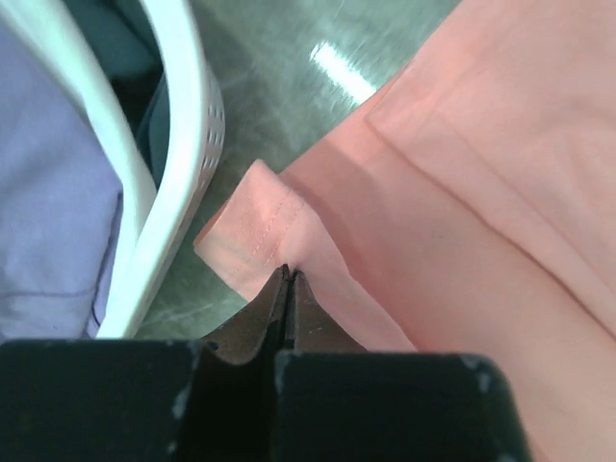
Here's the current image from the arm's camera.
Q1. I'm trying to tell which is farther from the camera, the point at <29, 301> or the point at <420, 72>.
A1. It would be the point at <420, 72>.

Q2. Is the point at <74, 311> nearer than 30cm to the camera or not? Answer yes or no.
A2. Yes.

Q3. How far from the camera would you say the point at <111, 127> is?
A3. It's about 12.1cm away.

